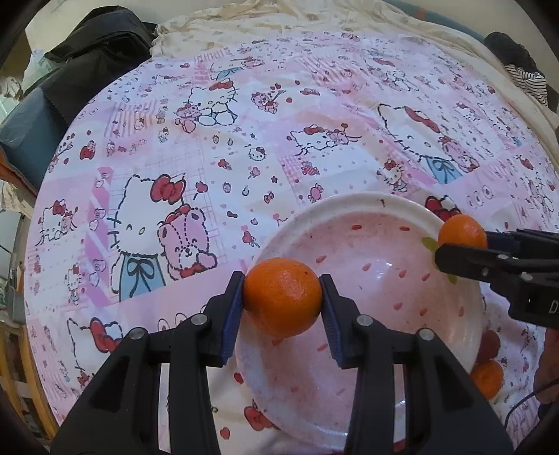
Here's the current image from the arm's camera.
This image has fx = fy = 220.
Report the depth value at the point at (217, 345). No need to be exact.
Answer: 6 centimetres
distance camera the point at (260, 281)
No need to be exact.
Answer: 10 centimetres
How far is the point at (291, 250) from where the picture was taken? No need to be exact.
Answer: 16 centimetres
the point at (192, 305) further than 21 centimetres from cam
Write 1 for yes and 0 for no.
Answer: 0
